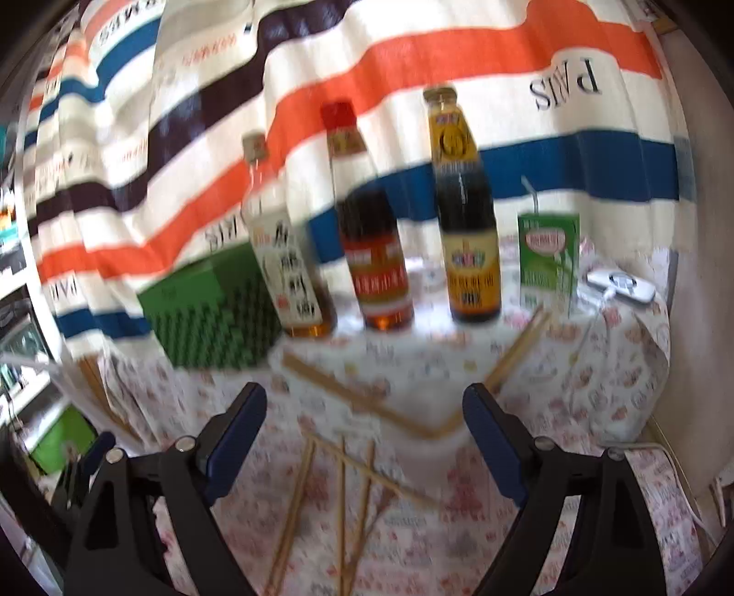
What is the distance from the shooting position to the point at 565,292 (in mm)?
238

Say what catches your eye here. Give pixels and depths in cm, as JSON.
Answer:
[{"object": "white cup", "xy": [436, 447], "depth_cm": 30.1}]

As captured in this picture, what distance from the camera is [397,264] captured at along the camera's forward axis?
288 mm

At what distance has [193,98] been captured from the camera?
23.0 cm

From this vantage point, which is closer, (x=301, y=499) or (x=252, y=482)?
(x=301, y=499)

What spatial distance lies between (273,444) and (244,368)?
0.429ft

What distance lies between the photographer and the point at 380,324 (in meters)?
0.316

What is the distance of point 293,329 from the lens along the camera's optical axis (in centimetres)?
33.9

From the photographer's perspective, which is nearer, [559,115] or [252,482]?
[559,115]

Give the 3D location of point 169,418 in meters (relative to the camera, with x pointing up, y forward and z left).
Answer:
(-0.242, 0.478, 0.434)

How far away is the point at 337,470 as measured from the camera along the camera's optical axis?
314mm

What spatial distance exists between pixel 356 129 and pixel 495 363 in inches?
11.08

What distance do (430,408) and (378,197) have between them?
24.2 centimetres

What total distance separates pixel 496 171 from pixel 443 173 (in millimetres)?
75

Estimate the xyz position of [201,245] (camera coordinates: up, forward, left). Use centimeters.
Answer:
(10.5, 39.4, 26.8)

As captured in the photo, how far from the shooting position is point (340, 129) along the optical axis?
235mm

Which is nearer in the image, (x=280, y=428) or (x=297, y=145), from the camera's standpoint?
(x=297, y=145)

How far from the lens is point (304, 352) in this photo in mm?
318
